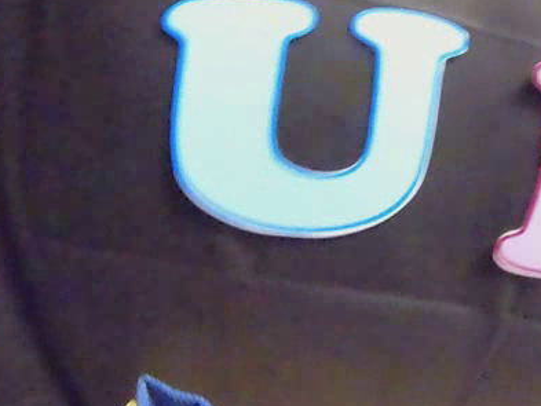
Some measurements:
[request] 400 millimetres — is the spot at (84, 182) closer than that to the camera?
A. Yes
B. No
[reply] B
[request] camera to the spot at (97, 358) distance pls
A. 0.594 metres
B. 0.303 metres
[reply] A
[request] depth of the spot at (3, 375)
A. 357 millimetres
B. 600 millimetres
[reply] B
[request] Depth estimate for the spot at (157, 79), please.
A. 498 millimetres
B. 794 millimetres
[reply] A
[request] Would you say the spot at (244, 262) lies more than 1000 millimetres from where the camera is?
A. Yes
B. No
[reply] B
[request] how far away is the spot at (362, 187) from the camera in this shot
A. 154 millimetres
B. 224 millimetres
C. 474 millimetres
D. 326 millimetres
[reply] C
